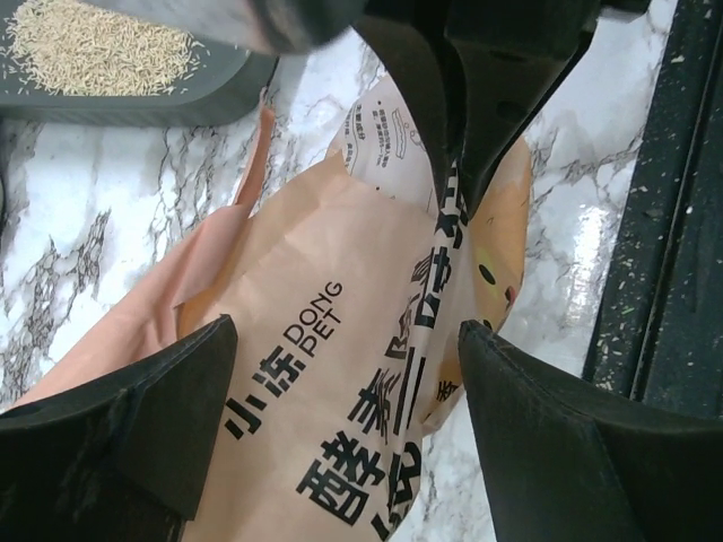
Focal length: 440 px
Between the bag seen at (340, 282) and the spot at pixel (540, 42), the one that comes first in depth is the spot at pixel (540, 42).
Relative to the camera, the spot at pixel (594, 317) sits at a depth of 28.3 centimetres.
The spot at pixel (103, 475) sits 7.6 centimetres from the camera.
